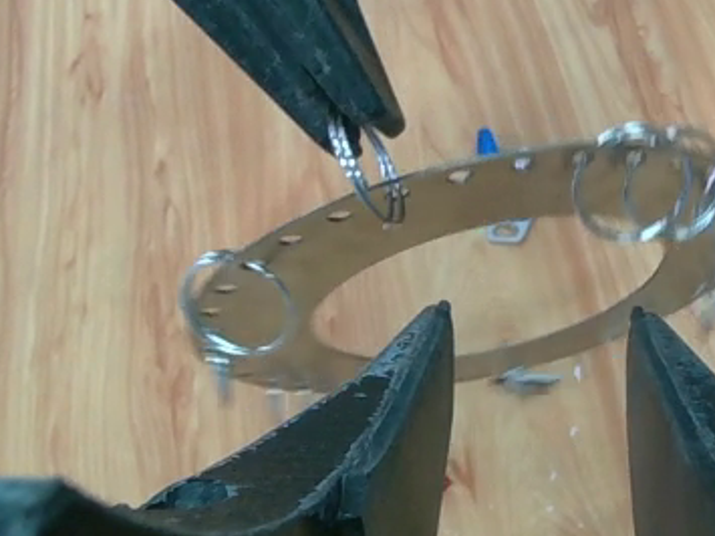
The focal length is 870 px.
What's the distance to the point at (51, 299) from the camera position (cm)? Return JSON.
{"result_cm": 60.0}
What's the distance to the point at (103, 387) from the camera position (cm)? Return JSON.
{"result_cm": 55.1}
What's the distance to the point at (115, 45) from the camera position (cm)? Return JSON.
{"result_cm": 65.6}
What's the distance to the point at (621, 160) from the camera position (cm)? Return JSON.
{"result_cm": 15.3}
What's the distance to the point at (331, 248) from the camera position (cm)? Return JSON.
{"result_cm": 16.8}
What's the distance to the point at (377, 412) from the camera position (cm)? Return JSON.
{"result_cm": 10.1}
